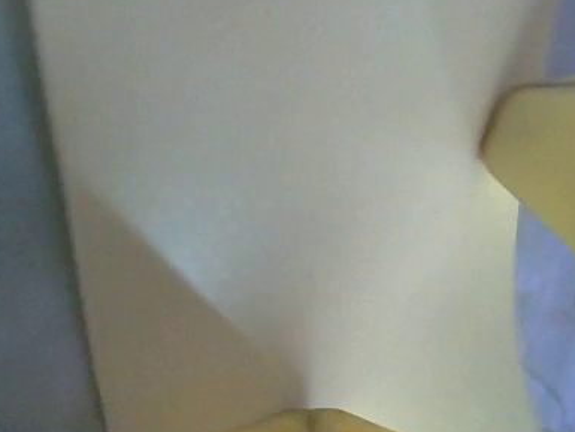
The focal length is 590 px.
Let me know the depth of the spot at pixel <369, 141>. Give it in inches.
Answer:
3.2 inches.
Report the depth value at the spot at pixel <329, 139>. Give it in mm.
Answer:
75 millimeters.
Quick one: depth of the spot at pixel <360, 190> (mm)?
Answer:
84 millimeters.
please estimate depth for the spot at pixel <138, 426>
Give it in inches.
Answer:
2.7 inches.
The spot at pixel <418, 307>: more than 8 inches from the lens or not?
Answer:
No.
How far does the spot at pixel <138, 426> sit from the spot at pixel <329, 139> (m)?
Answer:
0.042 meters.
